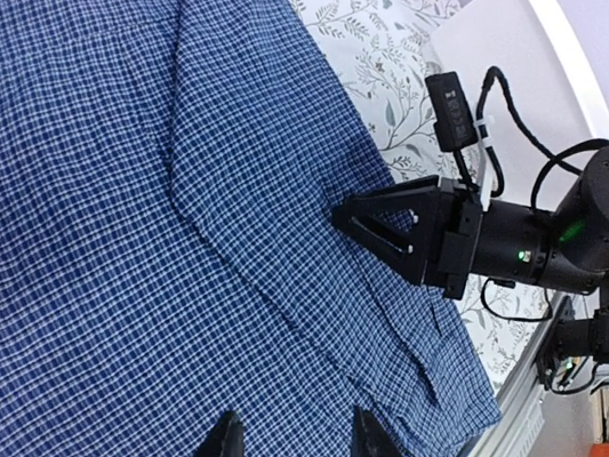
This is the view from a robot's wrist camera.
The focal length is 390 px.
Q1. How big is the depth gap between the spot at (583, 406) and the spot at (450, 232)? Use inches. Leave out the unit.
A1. 14.7

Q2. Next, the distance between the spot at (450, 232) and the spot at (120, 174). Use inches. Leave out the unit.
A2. 8.0

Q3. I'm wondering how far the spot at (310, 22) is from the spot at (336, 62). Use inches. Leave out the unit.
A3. 1.9

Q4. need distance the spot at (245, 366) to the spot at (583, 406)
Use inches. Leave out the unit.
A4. 30.1

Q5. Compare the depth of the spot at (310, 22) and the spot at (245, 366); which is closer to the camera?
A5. spot at (245, 366)

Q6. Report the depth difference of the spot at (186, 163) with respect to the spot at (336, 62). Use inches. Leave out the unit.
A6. -4.6

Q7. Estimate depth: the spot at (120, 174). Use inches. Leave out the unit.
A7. 8.5

